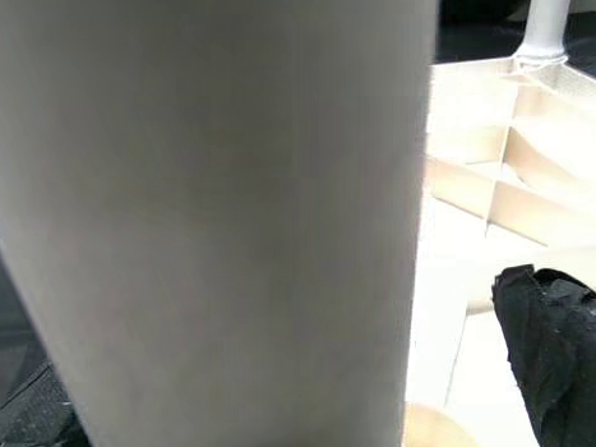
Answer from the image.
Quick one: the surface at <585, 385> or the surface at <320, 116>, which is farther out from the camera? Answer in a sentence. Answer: That would be the surface at <585, 385>.
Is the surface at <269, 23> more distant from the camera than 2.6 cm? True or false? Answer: true
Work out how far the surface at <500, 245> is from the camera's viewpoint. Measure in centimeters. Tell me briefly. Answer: Estimated at 27.1 cm.
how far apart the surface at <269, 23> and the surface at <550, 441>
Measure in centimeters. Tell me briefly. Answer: Roughly 7.3 cm in a straight line.
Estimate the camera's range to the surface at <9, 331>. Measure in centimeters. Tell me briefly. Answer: Depth: 25.8 cm.
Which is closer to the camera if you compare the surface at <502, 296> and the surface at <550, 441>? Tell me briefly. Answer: The surface at <550, 441>, by the look of it.
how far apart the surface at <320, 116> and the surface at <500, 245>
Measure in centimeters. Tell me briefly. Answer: roughly 25.1 cm
